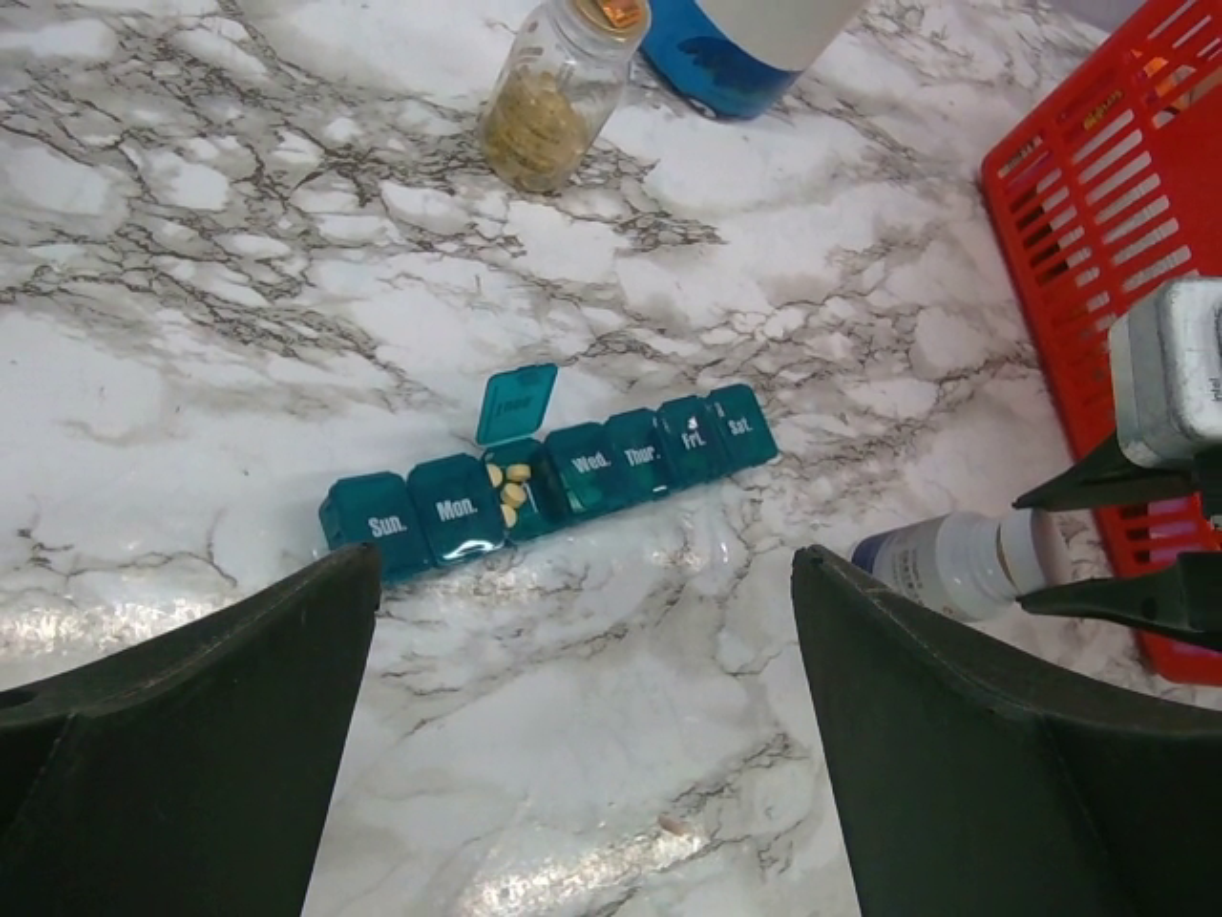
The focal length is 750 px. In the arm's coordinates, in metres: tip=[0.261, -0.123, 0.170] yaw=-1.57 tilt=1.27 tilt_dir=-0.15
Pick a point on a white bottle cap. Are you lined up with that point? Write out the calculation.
White bottle cap: pixel (1033, 549)
Where the gripper would land if it went straight down: (418, 650)
Error right in the image ≈ 0.223 m
Error up in the image ≈ 0.041 m
Image right, in the arm's axes = (cos(yaw), sin(yaw)) = (cos(-1.57), sin(-1.57)) = (0.001, -1.000)
Image up, in the arm's axes = (-sin(yaw), cos(yaw)) = (1.000, 0.001)
Move = error right × image right + error up × image up = 0.223 × (0.001, -1.000) + 0.041 × (1.000, 0.001) = (0.041, -0.223) m
New position = tip + move = (0.261, -0.123) + (0.041, -0.223) = (0.302, -0.346) m
Distance to move = √(0.041² + (-0.223)²) = 0.227 m
Lined up (within 0.02 m)? 0.227 ≥ 0.02, so no
